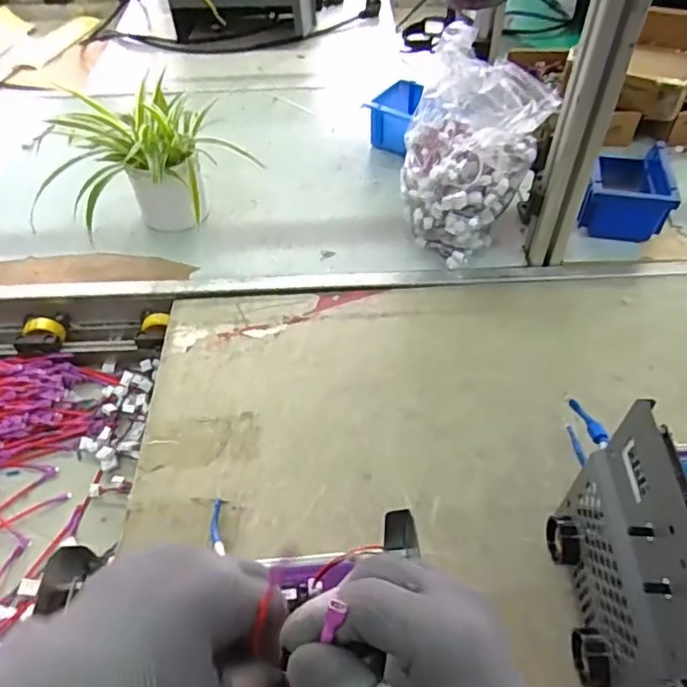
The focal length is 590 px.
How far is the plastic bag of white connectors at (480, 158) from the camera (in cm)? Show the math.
Edge pixels: (504, 59), (419, 244)
True span ≈ 24.8 cm
Span in pixels = √((504 - 419)² + (244 - 59)²) = 204 px
Depth = focal length × true span / span in pixels = 590 × 24.8 / 204 = 71.7 cm
